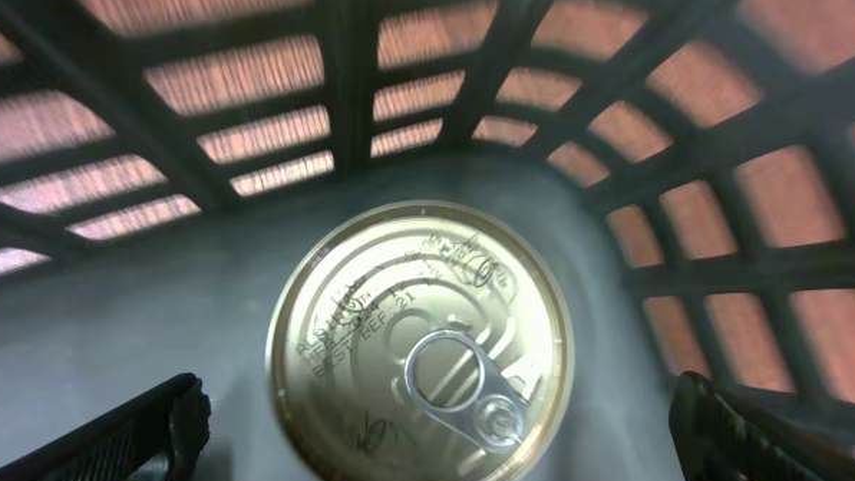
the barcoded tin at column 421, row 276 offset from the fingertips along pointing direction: 0.033 meters
